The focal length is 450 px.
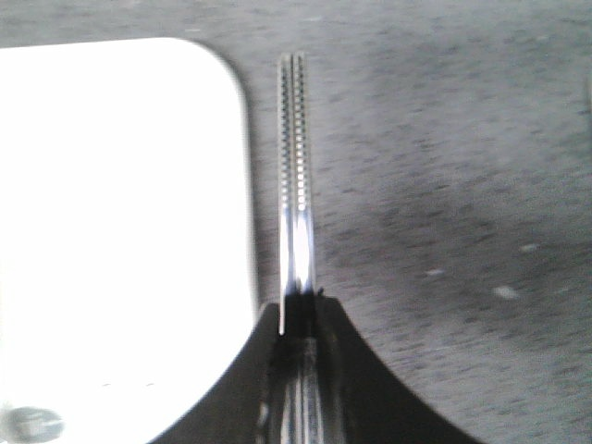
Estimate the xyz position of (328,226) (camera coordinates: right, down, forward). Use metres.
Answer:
(0.016, 0.007, 0.207)

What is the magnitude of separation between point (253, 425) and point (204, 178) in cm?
15.7

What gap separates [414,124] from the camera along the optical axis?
204 mm

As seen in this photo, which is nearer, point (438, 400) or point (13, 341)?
point (438, 400)

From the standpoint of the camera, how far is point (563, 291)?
0.195 meters

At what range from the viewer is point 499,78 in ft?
0.658

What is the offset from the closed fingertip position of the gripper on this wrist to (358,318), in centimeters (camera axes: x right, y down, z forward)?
(2.6, 1.6, 8.8)

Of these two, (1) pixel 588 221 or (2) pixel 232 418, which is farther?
(1) pixel 588 221

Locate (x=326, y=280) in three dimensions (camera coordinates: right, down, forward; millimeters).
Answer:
(15, 31, 206)

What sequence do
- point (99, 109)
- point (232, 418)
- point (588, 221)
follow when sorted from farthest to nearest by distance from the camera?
point (99, 109)
point (588, 221)
point (232, 418)

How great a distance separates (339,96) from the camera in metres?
0.208

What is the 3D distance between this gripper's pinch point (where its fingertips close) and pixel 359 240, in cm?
9.4

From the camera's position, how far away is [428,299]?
0.201 meters

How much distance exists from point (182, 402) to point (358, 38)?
0.185m

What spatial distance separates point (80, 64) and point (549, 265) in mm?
227

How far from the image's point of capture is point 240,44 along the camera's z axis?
0.696 ft

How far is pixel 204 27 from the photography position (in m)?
0.213

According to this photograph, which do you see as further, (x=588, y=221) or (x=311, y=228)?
(x=588, y=221)

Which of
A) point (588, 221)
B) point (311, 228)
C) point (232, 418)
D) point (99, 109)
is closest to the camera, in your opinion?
point (232, 418)

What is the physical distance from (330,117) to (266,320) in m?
0.128

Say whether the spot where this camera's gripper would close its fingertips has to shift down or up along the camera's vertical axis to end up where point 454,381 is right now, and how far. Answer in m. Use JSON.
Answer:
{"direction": "down", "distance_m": 0.042}

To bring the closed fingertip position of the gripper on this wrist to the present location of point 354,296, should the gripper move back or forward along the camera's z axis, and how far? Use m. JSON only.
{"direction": "forward", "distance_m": 0.088}

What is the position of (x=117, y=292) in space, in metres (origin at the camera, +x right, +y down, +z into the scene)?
(-0.083, 0.038, 0.216)

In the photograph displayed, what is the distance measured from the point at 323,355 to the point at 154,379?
0.148 m

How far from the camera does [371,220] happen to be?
205 mm

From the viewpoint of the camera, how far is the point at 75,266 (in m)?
0.218

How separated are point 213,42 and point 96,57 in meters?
0.053
